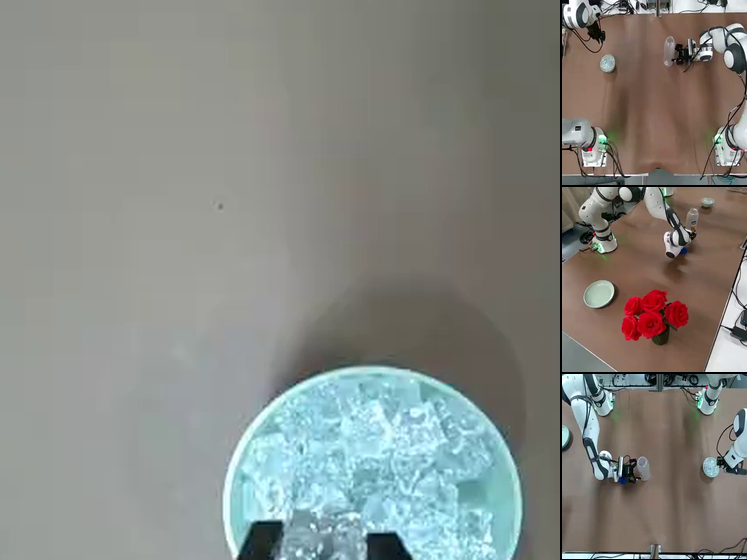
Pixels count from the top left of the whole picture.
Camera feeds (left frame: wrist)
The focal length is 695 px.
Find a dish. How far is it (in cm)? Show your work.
Location: (504, 473)
Endpoints: (237, 445), (521, 503)
Apparent size = sqrt((521 - 237)^2 + (503 - 445)^2) = 290 px
Physical size: about 12.9 cm
Distance = focal length * physical size / apparent size = 695 * 12.9 / 290 = 30.9 cm
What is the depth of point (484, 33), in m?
0.330
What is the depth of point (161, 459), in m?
0.363
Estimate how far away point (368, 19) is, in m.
0.329
